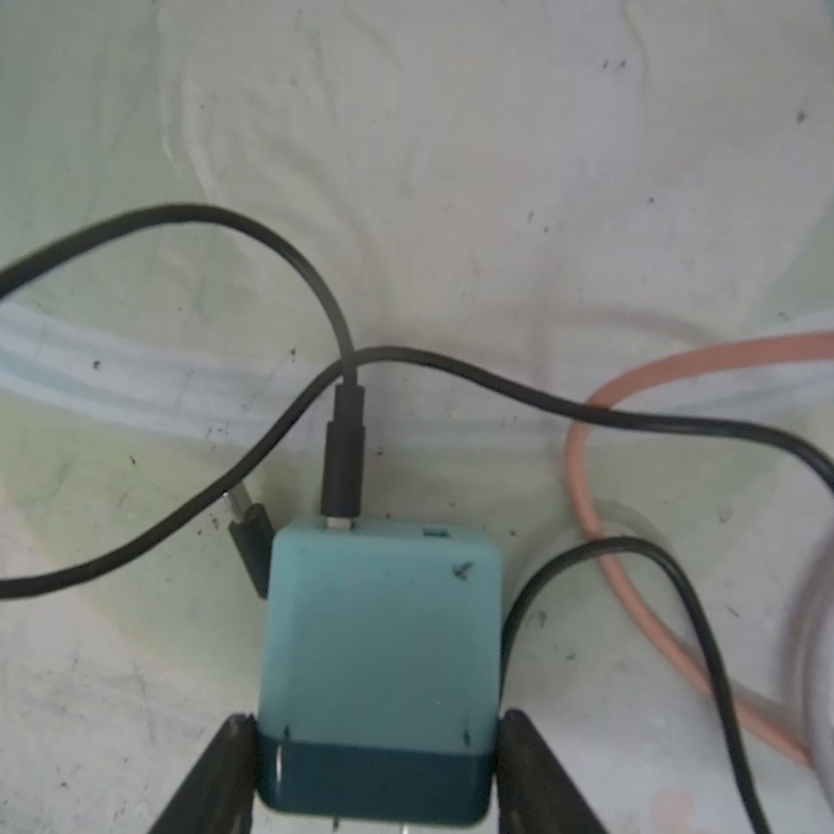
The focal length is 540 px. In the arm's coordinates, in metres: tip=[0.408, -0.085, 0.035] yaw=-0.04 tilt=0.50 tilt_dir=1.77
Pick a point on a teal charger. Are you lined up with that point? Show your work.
Teal charger: at (381, 635)
Going straight down, the gripper lands at: (373, 751)
Gap right in the image: about 0.002 m
Gap up in the image: about 0.021 m
Image right, in the arm's axes = (cos(yaw), sin(yaw)) = (cos(-0.04), sin(-0.04)) = (0.999, -0.040)
Image up, in the arm's axes = (-sin(yaw), cos(yaw)) = (0.040, 0.999)
Move = gap right * image right + gap up * image up = 0.002 * (0.999, -0.040) + 0.021 * (0.040, 0.999) = (0.003, 0.021) m
Target = tip + move = (0.408, -0.085) + (0.003, 0.021) = (0.411, -0.064) m
Length of the move = sqrt(0.003^2 + 0.021^2) = 0.021 m
Lined up (within 0.02 m)? 0.021 >= 0.02, so no
